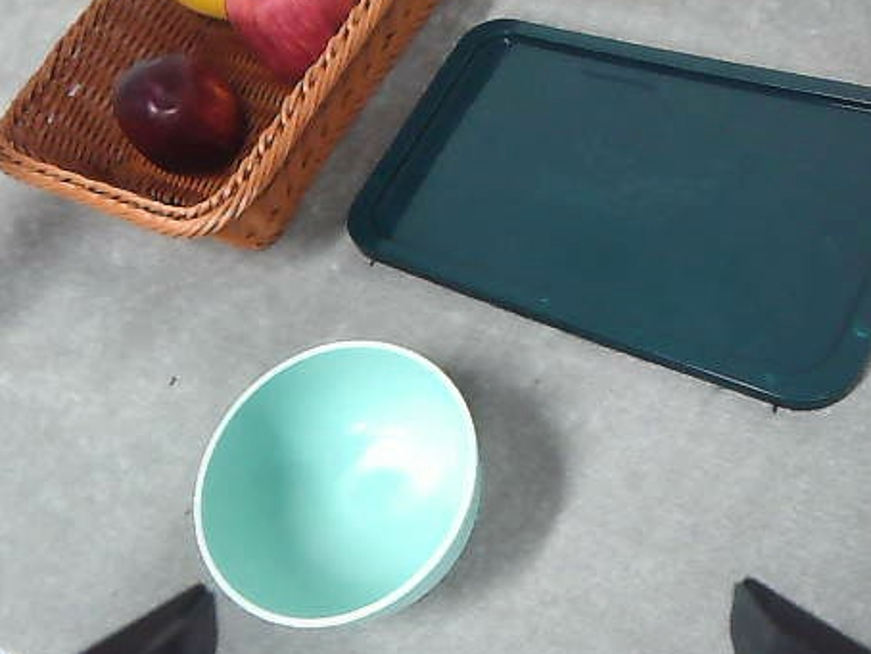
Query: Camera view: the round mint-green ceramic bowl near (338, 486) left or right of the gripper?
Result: left
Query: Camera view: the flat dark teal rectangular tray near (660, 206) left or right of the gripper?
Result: right
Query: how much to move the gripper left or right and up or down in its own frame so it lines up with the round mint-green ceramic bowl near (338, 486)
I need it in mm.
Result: 62 millimeters left, 106 millimeters down
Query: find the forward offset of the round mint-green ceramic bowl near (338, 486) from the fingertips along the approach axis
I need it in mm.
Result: roughly 248 millimeters
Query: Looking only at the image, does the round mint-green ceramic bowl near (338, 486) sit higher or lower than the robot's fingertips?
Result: higher
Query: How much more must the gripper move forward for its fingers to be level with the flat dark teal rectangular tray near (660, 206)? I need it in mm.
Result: roughly 315 millimeters
